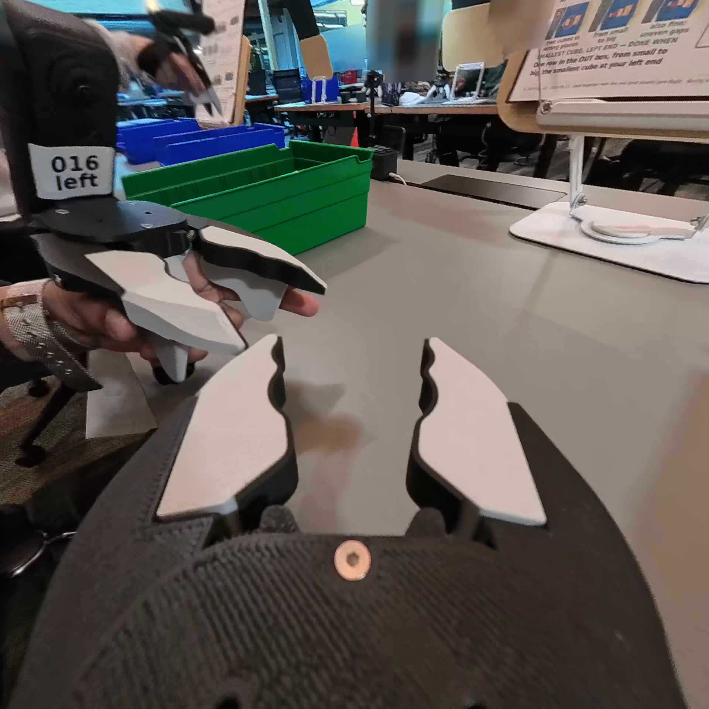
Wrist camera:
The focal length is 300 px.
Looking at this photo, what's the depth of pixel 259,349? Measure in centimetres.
11.4
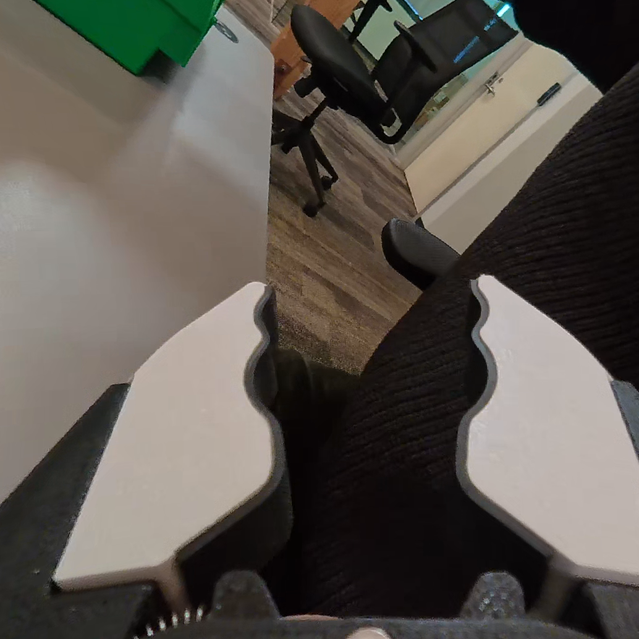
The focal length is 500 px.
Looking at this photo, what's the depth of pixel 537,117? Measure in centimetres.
284.2
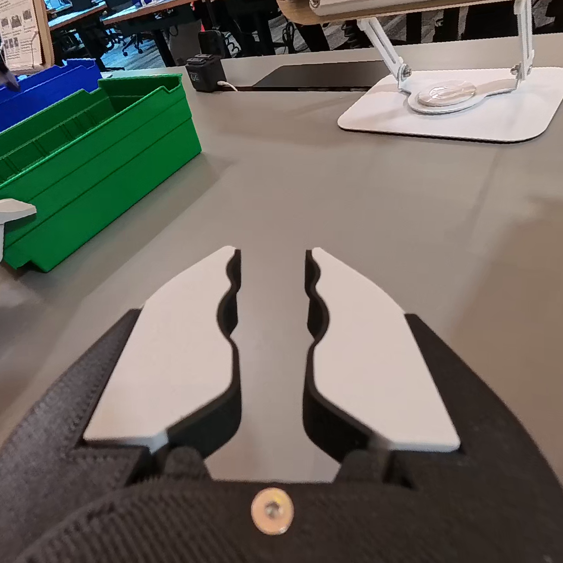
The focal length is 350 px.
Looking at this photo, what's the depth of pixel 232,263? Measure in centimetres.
11.7
